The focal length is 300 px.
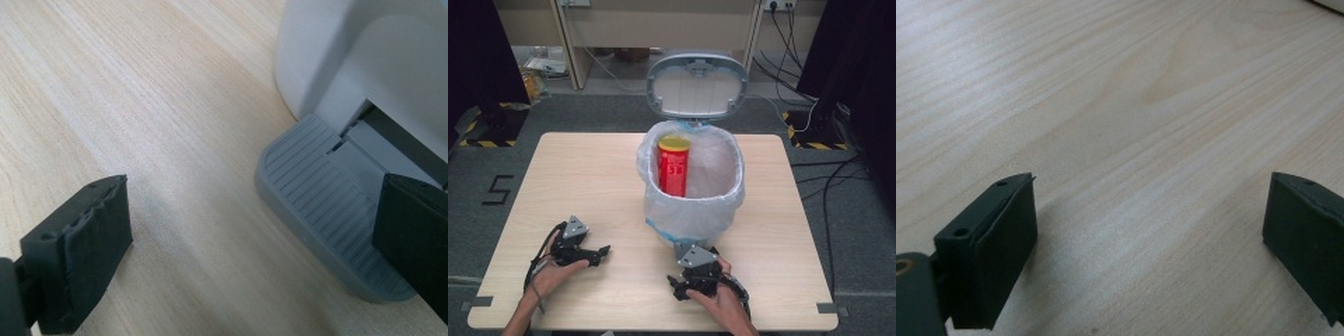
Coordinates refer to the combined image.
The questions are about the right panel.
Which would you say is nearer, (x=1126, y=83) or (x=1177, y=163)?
(x=1177, y=163)

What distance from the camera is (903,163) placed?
4.80 inches

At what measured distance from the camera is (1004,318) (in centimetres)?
9.5

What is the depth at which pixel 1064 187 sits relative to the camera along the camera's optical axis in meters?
0.117

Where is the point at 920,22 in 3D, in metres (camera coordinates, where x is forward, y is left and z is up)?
(0.164, 0.107, 0.079)

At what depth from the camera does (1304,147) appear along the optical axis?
0.125 metres

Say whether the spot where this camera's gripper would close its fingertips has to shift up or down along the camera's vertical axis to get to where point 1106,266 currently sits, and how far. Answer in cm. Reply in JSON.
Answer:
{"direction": "down", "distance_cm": 2.6}

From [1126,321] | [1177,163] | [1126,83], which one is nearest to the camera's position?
[1126,321]

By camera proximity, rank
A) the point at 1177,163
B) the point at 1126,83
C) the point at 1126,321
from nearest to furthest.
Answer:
the point at 1126,321
the point at 1177,163
the point at 1126,83

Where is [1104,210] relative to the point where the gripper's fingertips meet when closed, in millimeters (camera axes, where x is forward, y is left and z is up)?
(-1, 18, -8)

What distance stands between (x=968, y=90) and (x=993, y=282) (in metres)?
0.103

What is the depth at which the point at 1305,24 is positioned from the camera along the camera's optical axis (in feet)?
0.535

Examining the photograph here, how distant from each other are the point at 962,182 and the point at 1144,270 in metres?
0.076

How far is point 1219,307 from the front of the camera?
0.096 meters

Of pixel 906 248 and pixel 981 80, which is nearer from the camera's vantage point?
pixel 906 248

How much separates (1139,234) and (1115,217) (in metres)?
0.011

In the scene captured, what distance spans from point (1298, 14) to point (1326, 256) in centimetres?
15.4

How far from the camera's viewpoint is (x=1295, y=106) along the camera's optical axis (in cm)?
13.6

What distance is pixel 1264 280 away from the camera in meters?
0.100

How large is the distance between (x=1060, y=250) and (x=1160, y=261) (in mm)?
34

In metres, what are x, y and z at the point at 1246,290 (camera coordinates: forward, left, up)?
(0.099, -0.042, -0.040)

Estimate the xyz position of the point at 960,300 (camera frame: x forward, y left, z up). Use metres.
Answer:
(0.064, 0.034, -0.028)

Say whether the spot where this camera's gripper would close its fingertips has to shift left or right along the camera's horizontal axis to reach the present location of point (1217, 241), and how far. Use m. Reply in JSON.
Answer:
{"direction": "right", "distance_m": 0.023}

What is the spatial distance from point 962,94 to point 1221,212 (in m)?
0.123

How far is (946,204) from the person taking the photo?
11.3cm

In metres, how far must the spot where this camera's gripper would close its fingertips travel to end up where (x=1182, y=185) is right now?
0.013
